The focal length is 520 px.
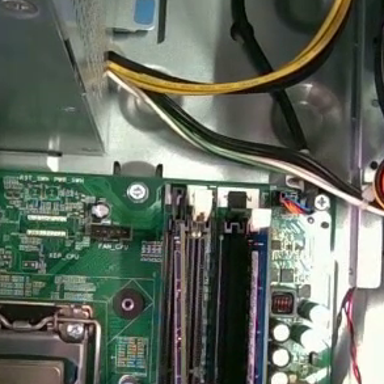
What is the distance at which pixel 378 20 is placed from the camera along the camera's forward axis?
0.744ft

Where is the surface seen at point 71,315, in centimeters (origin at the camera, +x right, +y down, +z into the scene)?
(-4.6, 4.7, 19.4)

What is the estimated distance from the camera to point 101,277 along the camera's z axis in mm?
198

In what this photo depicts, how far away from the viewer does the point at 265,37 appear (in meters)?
0.225

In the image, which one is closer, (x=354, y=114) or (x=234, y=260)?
(x=234, y=260)

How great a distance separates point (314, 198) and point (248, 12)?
0.084m

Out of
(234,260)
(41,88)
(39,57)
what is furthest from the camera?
(234,260)

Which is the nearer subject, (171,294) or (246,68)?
(171,294)

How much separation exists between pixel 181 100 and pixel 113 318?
0.091 metres

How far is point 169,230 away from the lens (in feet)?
0.650

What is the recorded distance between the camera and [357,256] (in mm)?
216

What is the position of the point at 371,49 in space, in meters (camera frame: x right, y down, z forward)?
(0.075, -0.060, 0.228)

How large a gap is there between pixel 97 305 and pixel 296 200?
0.087 metres

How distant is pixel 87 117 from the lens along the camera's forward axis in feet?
0.472

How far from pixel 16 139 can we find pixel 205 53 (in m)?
0.088

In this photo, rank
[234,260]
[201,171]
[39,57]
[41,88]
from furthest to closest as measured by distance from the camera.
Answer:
1. [201,171]
2. [234,260]
3. [41,88]
4. [39,57]

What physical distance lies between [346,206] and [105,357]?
11.5 centimetres

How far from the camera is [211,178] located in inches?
8.41

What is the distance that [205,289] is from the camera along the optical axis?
198 millimetres

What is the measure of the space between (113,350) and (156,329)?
1.9 centimetres

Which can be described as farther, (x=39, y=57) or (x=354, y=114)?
(x=354, y=114)

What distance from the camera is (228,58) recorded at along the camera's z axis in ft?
0.729

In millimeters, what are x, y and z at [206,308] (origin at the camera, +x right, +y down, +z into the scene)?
(5, 44, 197)
